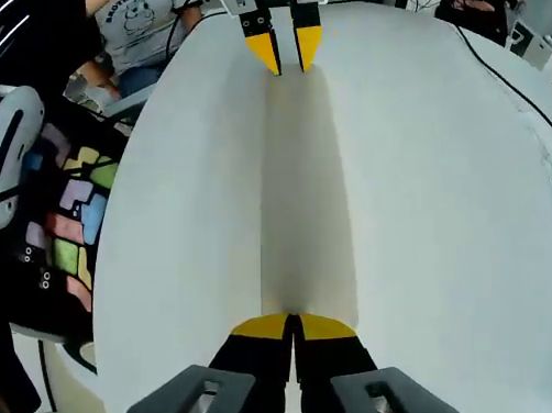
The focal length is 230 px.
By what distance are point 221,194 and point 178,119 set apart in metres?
0.118

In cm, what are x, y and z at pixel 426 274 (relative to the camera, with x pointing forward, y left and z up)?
(14.2, -11.1, -5.1)

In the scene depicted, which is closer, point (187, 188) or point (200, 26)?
point (187, 188)

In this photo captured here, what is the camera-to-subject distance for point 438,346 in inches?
4.65

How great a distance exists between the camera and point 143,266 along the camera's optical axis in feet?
0.560

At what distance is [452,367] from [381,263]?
11.4cm

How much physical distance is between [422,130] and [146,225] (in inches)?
10.98

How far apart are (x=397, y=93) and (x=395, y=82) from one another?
0.073 ft

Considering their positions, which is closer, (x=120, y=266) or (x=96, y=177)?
(x=120, y=266)

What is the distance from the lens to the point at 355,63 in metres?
0.240

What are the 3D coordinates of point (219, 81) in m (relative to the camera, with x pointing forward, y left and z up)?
(0.248, 0.071, 0.151)

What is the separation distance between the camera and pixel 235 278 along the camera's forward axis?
16.0cm

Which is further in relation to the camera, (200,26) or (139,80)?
(139,80)

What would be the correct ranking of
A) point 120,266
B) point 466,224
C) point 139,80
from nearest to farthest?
point 466,224
point 120,266
point 139,80

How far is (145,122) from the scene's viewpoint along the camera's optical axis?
0.785ft

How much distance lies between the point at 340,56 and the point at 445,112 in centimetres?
15.0

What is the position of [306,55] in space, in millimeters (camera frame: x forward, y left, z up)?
(170, -24, 131)

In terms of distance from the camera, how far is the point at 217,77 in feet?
0.829

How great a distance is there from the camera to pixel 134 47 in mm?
522

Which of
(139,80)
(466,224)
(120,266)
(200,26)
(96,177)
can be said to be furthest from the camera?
(139,80)

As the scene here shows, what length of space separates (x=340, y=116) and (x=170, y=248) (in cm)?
19.2

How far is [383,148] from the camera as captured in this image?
18.6cm

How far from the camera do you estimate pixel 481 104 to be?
20.2cm
